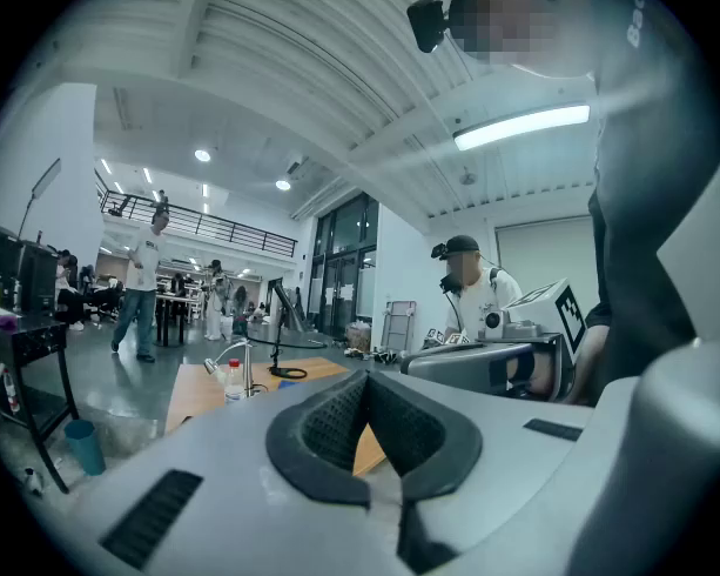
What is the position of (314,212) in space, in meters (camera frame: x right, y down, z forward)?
(-1.602, -2.635, 5.789)

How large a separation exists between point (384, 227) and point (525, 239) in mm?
2771

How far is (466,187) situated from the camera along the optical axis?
2.101 meters

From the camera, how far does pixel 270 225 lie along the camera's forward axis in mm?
5779

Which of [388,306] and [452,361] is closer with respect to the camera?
[452,361]

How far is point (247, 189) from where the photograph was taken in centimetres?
496.4

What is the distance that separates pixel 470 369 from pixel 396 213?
280.9cm

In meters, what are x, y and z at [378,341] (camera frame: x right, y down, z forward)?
(0.381, 1.098, 3.524)

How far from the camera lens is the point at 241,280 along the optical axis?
222.94 inches

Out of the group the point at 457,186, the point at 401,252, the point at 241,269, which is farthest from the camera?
the point at 241,269

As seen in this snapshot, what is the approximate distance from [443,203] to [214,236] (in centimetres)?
624.8

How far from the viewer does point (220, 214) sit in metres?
4.603

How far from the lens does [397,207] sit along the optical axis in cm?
241.1

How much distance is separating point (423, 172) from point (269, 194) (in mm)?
5572

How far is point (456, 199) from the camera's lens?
7.841ft

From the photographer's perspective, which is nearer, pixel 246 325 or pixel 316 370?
pixel 316 370

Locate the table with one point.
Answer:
(201, 392)

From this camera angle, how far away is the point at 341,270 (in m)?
5.154
